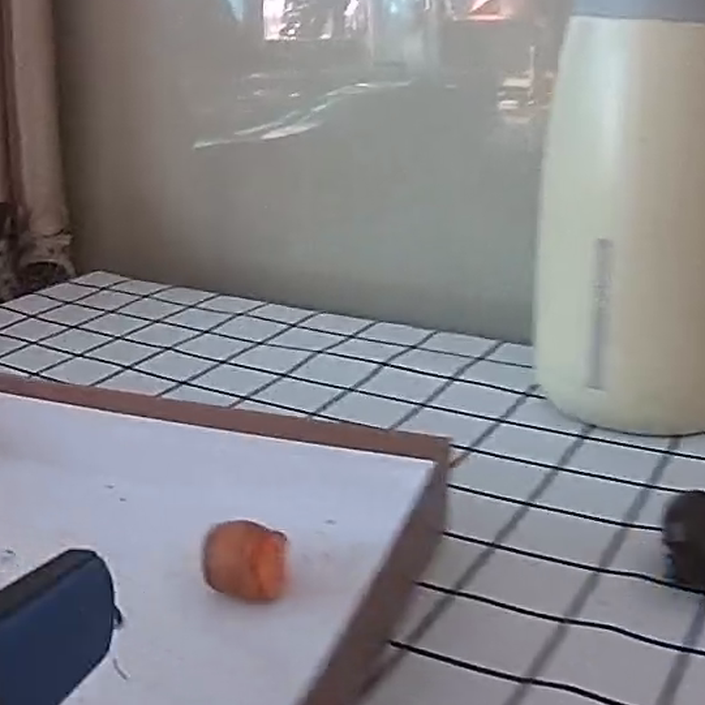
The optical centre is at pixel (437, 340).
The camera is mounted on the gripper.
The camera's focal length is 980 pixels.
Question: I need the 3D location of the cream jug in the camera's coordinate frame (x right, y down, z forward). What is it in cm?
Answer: (11.5, -7.2, 47.2)

